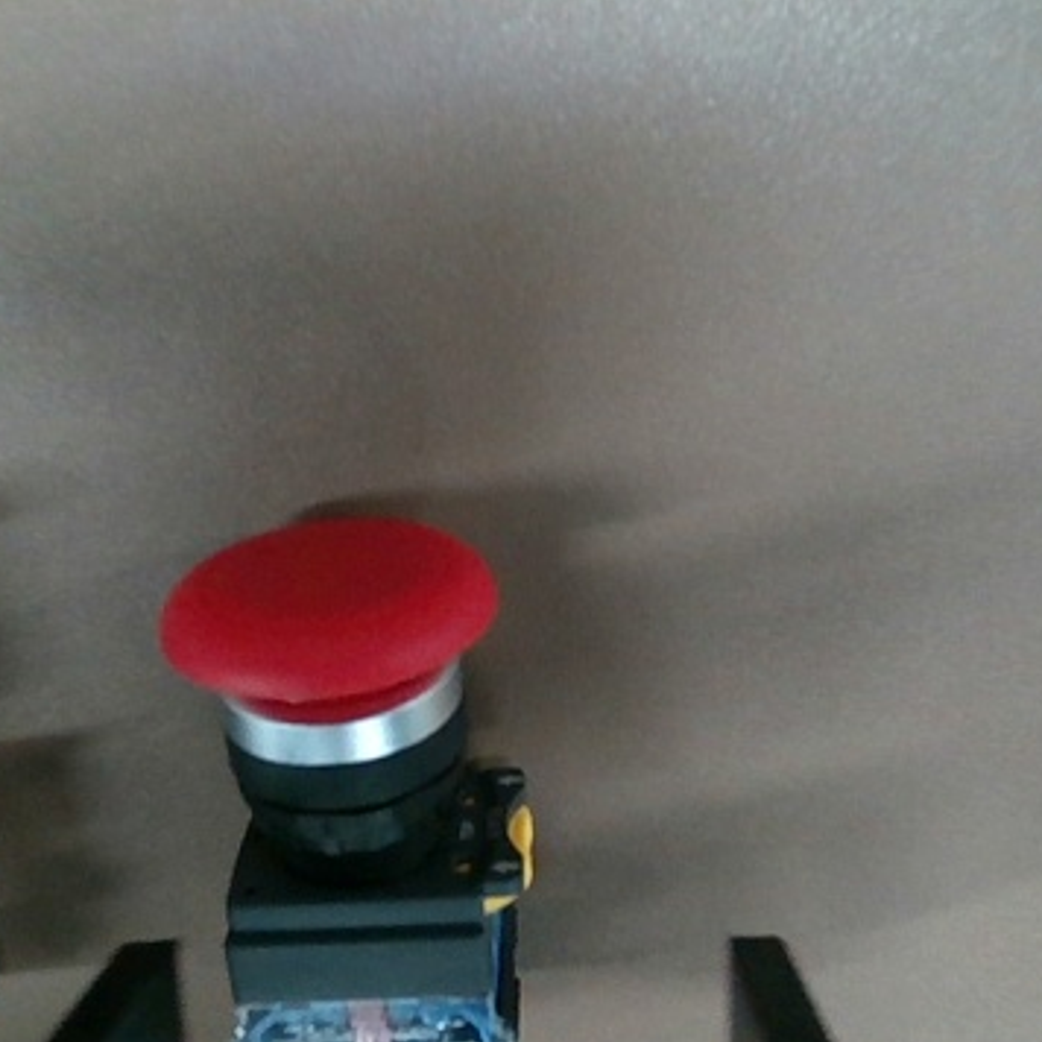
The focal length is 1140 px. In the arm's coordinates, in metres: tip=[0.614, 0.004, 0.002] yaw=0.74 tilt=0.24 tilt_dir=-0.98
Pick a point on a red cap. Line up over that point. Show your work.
Red cap: pixel (317, 619)
Going straight down, the gripper lands at: (453, 975)
Error right in the image ≈ -0.012 m
Error up in the image ≈ 0.062 m
Image right, in the arm's axes = (cos(yaw), sin(yaw)) = (cos(0.74), sin(0.74)) = (0.738, 0.674)
Image up, in the arm's axes = (-sin(yaw), cos(yaw)) = (-0.674, 0.738)
Move = error right · image right + error up · image up = -0.012 · (0.738, 0.674) + 0.062 · (-0.674, 0.738) = (-0.051, 0.038) m
Target = tip + move = (0.614, 0.004) + (-0.051, 0.038) = (0.563, 0.042) m
Distance to move = √((-0.051)² + 0.038²) = 0.064 m
Lined up to begin with (within 0.02 m)? 0.064 ≥ 0.02, so no
